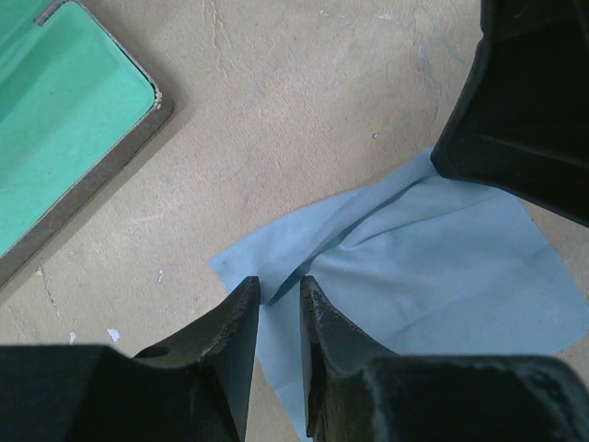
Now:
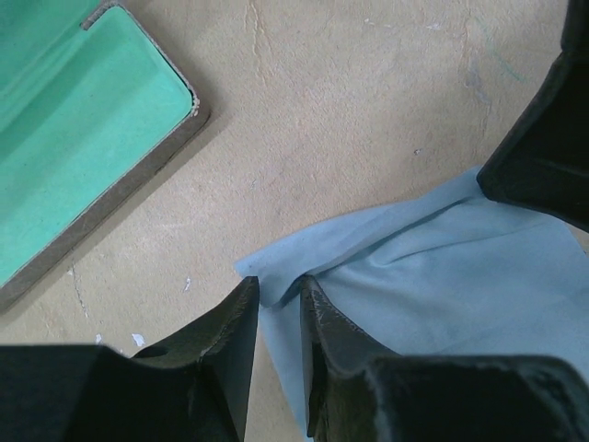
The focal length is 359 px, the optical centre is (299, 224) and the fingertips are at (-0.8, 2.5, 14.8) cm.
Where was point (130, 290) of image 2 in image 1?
[102, 286]
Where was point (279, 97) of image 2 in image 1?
[241, 88]
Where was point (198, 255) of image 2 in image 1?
[169, 247]
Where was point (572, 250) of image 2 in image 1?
[521, 219]
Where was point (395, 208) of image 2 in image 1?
[359, 194]
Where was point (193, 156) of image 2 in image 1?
[159, 149]
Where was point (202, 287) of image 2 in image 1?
[175, 278]
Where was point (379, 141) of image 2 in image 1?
[339, 127]
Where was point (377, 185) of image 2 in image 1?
[339, 169]
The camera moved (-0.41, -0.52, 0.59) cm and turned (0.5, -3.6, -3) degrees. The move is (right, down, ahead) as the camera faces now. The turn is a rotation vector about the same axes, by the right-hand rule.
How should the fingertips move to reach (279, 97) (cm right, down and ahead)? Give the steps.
Match in image 1: (241, 88)
Lens distortion: small
With the camera's turn undone = (241, 88) rotated by (-0.5, 3.6, 3) degrees = (271, 90)
Shift in x = 271 − 279 = -8 px, too small to triangulate
Depth ≈ 15.9 cm
Right of the camera = (x − centre x) × depth ÷ focal length = (279 − 299) × 15.9 ÷ 359 = -0.9 cm
Down from the camera = (y − centre y) × depth ÷ focal length = (97 − 224) × 15.9 ÷ 359 = -5.6 cm
From the fingertips = (right, down, depth) − fingertips = (-0.9, -5.6, 15.9) − (-0.8, 2.5, 14.8) = (-0.1, -8.1, 1.1) cm
Between the fingers? no
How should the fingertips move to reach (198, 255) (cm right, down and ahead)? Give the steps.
Match in image 1: (169, 247)
Lens distortion: small, but the parallax is too slight for a reliable depth
Depth ≈ 16.4 cm
Right of the camera = (x − centre x) × depth ÷ focal length = (198 − 299) × 16.4 ÷ 359 = -4.6 cm
Down from the camera = (y − centre y) × depth ÷ focal length = (255 − 224) × 16.4 ÷ 359 = 1.4 cm
From the fingertips = (right, down, depth) − fingertips = (-4.6, 1.4, 16.4) − (-0.8, 2.5, 14.8) = (-3.8, -1.1, 1.6) cm
Between the fingers? no
